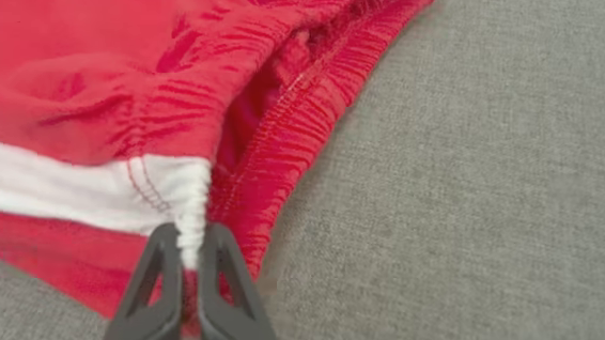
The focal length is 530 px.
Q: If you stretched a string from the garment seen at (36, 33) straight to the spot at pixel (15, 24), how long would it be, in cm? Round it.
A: 1
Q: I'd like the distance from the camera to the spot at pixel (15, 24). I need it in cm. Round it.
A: 18
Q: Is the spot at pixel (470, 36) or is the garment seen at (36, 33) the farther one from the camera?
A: spot at pixel (470, 36)
